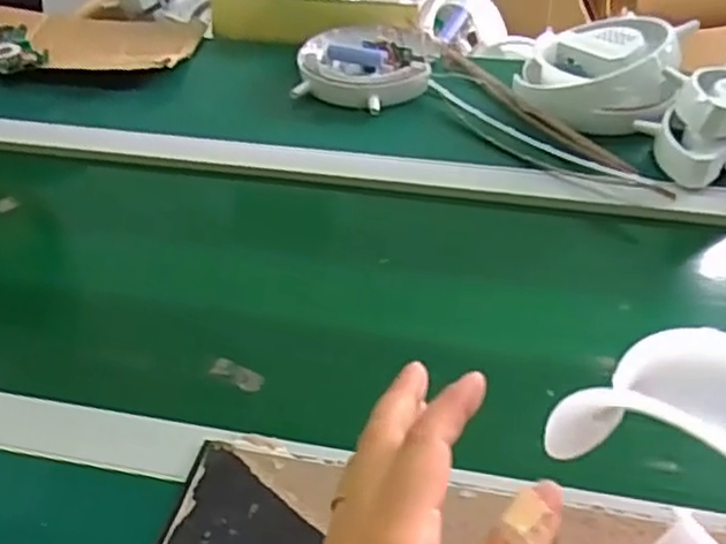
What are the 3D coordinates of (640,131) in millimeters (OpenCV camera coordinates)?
(263, -133, 731)

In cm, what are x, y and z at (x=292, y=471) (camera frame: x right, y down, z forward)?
(-4.1, 11.6, 44.6)

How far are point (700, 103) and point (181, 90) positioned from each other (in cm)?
52.5

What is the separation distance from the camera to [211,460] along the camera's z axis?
0.452m

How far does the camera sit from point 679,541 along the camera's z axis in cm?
36.4

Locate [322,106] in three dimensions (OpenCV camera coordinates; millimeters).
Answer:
(-43, -175, 814)

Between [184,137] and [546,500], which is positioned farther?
[184,137]

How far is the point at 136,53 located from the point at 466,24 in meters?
0.445

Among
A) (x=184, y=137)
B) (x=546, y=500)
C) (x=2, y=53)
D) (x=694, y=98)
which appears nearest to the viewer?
(x=546, y=500)

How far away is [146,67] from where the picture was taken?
851 millimetres

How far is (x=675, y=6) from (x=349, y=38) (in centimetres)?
42.5

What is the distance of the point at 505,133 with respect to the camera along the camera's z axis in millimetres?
752

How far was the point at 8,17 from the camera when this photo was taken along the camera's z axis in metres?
0.954

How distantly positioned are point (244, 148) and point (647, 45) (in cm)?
40.4

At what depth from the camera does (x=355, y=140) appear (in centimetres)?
76.6

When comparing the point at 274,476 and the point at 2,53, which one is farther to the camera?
the point at 2,53

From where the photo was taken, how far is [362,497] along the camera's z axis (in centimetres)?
28.5

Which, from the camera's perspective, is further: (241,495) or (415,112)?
(415,112)

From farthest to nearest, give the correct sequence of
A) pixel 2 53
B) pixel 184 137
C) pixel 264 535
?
pixel 2 53 → pixel 184 137 → pixel 264 535

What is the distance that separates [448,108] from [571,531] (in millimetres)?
485

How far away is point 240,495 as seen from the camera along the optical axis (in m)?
0.434

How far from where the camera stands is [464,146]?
741mm

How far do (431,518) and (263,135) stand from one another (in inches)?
22.50
